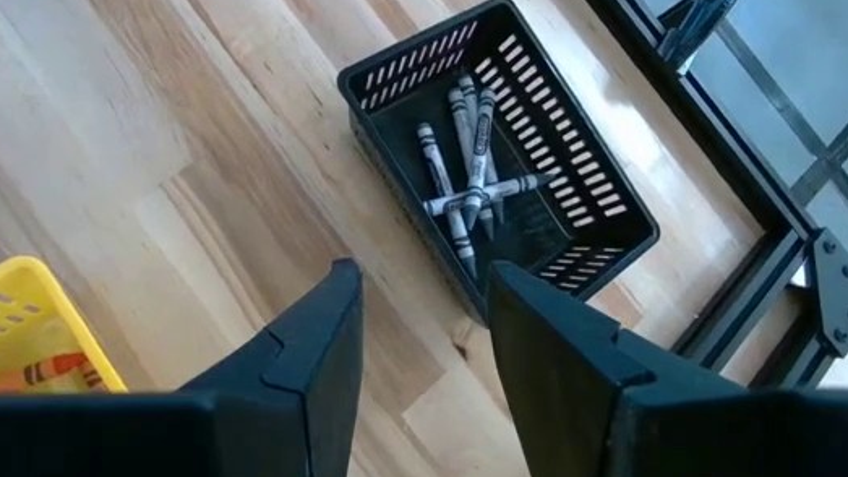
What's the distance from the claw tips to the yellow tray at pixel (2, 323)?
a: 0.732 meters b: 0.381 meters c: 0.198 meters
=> c: 0.198 meters
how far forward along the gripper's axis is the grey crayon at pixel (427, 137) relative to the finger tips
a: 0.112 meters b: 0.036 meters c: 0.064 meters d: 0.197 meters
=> d: 0.197 meters
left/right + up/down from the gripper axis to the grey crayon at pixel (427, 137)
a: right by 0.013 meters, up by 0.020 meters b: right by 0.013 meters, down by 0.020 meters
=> b: right by 0.013 meters, down by 0.020 meters
